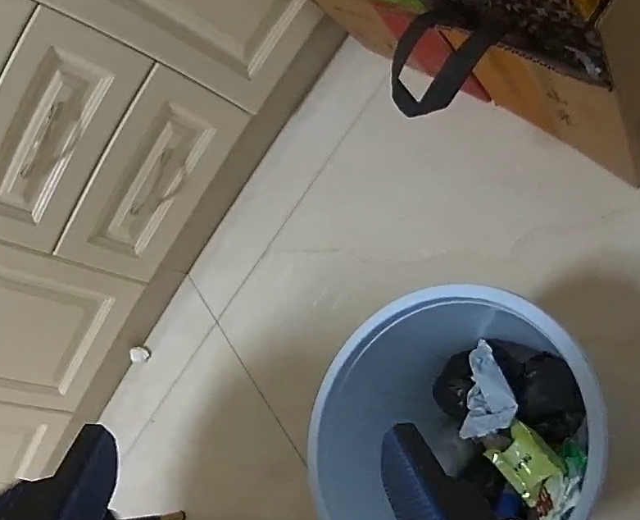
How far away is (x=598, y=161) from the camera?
0.53 meters

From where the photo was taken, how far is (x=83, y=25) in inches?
23.84

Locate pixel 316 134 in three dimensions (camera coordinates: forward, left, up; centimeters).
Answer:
(86.4, 0.2, 21.8)

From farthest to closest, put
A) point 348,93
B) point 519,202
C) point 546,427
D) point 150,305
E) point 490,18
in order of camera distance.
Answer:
point 150,305, point 348,93, point 519,202, point 546,427, point 490,18

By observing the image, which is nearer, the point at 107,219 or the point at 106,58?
the point at 106,58

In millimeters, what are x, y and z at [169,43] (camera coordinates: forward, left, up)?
(694, 216, 333)

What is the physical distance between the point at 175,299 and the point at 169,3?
22.47 inches

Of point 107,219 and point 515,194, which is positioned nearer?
point 515,194

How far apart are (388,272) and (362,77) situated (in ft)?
1.18

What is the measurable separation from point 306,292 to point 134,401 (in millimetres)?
482

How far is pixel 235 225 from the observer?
3.052 ft

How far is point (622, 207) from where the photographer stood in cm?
50.5

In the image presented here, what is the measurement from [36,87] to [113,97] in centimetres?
12.1

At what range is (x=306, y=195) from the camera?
834mm

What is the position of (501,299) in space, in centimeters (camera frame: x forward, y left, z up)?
(32.3, -12.2, -2.4)

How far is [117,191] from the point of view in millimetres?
781

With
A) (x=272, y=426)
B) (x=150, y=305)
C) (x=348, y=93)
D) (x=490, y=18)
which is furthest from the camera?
(x=150, y=305)

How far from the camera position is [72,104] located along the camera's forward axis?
0.66 meters

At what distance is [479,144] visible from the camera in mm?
654

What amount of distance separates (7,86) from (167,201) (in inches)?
13.59

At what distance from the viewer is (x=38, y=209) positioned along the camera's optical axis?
28.22 inches

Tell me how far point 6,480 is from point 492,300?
3.960ft

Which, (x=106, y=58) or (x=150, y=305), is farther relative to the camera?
(x=150, y=305)
